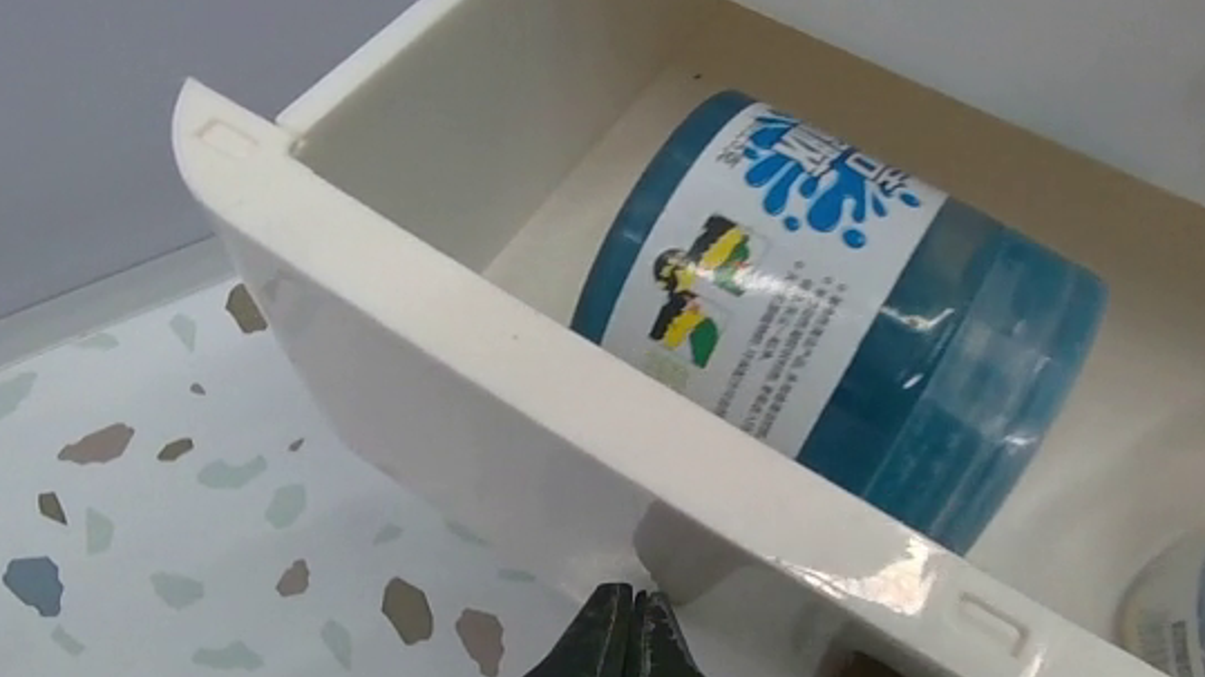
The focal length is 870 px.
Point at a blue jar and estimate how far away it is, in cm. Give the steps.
Position in the image: (830, 302)
Opposite edges: (634, 190), (1048, 426)
Size in the image = √((1048 − 634)² + (426 − 190)²) = 477 px
Actual size ≈ 7.4 cm
Distance from the camera = focal length × actual size / size in the image = 870 × 7.4 / 477 = 13.5 cm
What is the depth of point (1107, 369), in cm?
20.4
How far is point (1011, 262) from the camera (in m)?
0.135
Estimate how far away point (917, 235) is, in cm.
13.2
